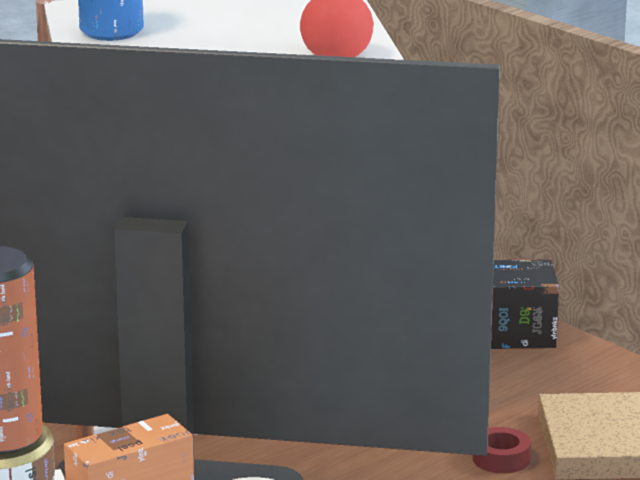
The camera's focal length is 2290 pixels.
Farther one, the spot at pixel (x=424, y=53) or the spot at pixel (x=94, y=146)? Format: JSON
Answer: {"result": "spot at pixel (x=424, y=53)"}
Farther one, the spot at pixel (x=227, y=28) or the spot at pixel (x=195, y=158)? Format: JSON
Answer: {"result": "spot at pixel (x=227, y=28)"}
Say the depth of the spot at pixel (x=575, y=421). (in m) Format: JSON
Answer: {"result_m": 2.08}
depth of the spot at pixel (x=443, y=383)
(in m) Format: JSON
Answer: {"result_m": 1.87}
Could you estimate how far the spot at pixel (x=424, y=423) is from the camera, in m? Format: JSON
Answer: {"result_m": 1.89}
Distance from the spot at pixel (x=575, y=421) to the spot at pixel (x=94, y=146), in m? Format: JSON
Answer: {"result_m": 0.53}
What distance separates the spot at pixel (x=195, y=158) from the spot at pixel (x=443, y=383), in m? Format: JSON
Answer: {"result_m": 0.27}
